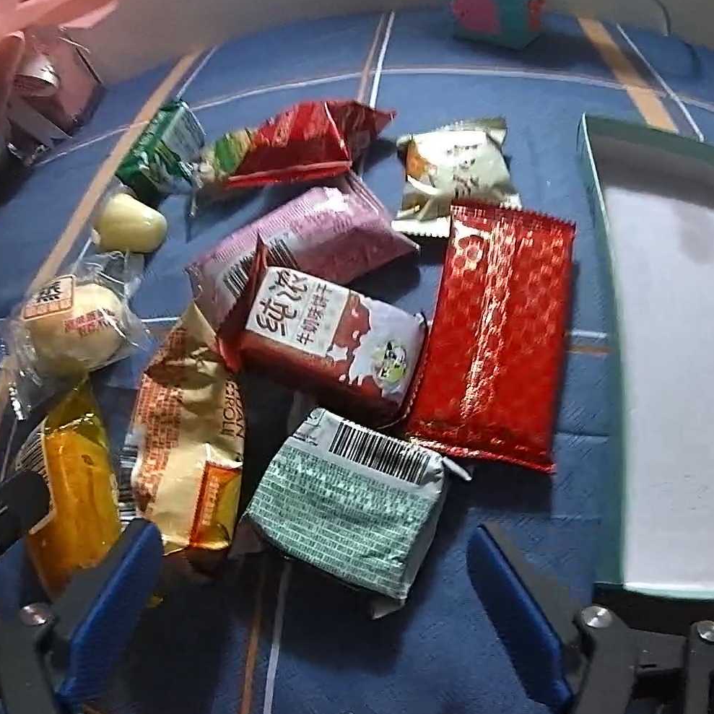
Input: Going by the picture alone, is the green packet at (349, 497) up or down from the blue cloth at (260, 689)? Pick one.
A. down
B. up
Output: B. up
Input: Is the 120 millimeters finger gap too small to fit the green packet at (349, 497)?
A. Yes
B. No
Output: B. No
